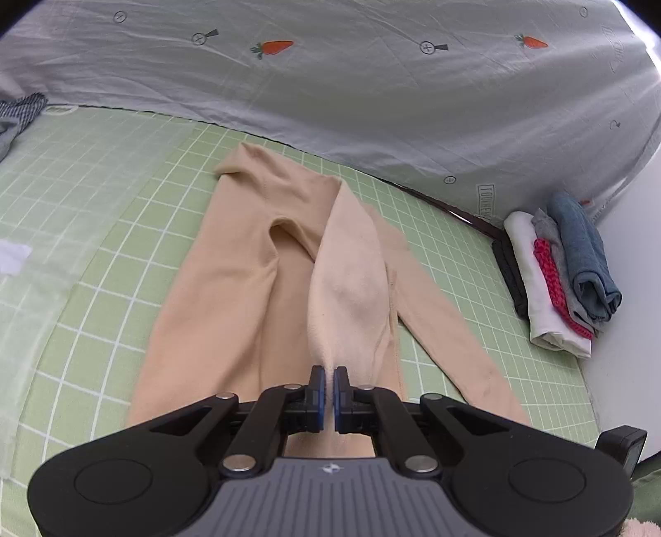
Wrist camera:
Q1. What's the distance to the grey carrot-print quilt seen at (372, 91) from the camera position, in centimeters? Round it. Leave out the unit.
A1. 46

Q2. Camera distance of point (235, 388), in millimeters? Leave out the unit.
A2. 219

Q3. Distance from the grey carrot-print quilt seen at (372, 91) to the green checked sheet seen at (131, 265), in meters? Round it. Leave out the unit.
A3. 0.48

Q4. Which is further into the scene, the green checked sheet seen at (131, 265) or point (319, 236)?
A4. point (319, 236)

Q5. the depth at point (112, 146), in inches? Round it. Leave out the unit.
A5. 13

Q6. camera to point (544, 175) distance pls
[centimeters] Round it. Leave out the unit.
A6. 52

